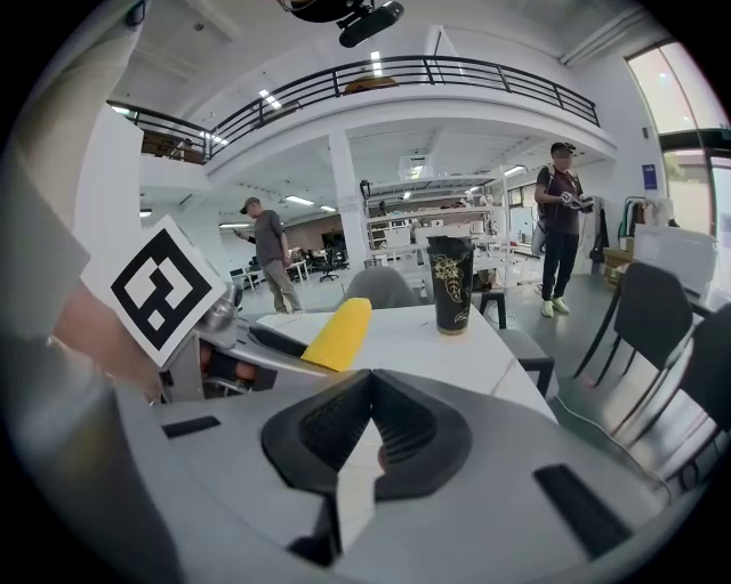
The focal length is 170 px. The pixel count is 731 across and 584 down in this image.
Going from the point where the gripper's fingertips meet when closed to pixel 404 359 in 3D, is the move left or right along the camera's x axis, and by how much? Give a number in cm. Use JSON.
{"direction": "right", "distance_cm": 6.9}

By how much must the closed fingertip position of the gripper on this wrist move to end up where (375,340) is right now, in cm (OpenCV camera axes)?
(1.8, 5.9, 25.9)

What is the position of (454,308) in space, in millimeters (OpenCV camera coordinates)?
(158, 37, 306)

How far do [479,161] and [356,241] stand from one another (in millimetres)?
3985

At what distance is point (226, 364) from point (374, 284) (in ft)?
2.419

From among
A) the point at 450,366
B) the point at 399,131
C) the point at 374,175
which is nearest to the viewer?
the point at 450,366

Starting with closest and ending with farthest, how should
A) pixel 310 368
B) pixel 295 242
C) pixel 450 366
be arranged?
pixel 310 368
pixel 450 366
pixel 295 242

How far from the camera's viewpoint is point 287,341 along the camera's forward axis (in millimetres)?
168

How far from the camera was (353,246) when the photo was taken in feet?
7.031

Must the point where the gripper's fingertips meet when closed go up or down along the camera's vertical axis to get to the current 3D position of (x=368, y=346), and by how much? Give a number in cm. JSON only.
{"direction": "down", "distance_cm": 6.6}

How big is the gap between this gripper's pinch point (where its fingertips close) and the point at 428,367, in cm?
20.4

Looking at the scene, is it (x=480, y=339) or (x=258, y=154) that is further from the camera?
(x=258, y=154)

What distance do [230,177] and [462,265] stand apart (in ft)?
11.343

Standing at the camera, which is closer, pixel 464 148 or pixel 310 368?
pixel 310 368

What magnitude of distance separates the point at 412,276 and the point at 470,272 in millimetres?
1999

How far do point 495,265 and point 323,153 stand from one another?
120.73 inches

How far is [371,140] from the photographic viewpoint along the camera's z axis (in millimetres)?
2388

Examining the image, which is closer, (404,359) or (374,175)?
(404,359)

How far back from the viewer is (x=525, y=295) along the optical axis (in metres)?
1.840

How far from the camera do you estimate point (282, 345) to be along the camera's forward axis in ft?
0.536

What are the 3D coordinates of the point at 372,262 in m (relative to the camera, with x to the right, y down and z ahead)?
(0.036, -0.317, 2.076)

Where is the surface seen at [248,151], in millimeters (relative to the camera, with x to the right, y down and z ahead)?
(-1818, -2068, 1852)

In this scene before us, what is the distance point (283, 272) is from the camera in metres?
2.074

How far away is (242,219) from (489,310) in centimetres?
708.7

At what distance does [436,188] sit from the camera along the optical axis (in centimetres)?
243.3

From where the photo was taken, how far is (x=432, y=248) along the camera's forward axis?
0.969ft

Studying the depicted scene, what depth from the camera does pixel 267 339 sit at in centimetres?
15.6
